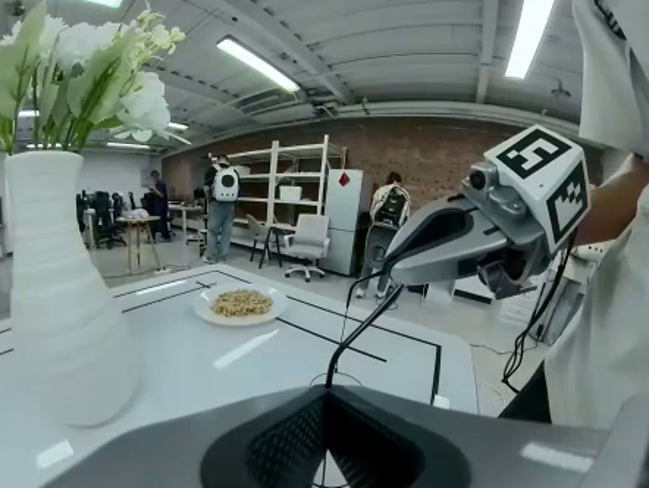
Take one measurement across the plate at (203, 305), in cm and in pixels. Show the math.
Real span ≈ 14.8 cm
Edges: (196, 304), (287, 304)
Span in the image = 287 - 196 = 91 px
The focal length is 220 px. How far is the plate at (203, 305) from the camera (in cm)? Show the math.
Distance = focal length * real span / span in the image = 220 * 14.8 / 91 = 35.8 cm
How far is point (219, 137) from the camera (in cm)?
444.8
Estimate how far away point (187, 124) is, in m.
3.821
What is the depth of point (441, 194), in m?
2.951
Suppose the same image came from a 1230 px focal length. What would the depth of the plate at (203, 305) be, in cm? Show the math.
Distance = focal length * real span / span in the image = 1230 * 14.8 / 91 = 200.0 cm
